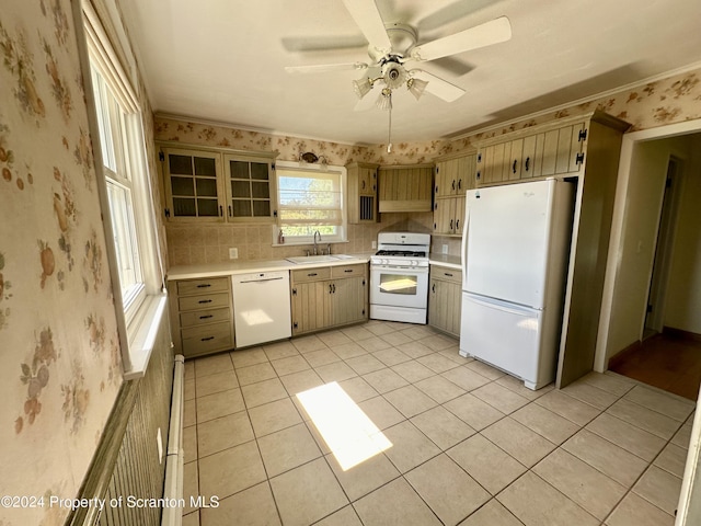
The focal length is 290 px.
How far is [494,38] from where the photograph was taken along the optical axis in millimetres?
1386

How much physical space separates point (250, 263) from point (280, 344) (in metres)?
1.02

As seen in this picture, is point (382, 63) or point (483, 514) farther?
point (382, 63)

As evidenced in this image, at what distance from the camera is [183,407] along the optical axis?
2.20 meters

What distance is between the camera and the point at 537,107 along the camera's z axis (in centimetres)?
285

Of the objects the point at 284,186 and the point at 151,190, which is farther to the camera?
the point at 284,186

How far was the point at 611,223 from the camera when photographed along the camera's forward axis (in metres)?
2.56

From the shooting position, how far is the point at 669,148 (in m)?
2.91

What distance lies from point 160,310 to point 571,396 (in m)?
3.15

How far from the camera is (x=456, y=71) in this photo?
6.97 ft

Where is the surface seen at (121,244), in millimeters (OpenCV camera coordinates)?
(-1354, -107, 1688)

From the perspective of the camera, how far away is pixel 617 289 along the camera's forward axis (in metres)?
2.67

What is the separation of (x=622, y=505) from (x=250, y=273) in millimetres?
3141

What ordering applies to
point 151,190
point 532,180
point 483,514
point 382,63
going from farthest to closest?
1. point 532,180
2. point 151,190
3. point 382,63
4. point 483,514

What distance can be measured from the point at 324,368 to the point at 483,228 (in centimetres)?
201

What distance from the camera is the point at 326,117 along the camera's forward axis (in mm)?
3102

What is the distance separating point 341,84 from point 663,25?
2.00m

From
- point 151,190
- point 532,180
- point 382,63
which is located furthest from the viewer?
point 532,180

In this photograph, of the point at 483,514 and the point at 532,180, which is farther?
the point at 532,180

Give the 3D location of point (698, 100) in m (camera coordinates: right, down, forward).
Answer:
(2.53, -1.19, 2.08)

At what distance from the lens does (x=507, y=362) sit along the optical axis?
259 centimetres

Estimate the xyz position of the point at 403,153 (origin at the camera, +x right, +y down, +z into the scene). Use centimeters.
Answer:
(79, -162, 424)

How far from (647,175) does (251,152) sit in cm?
396
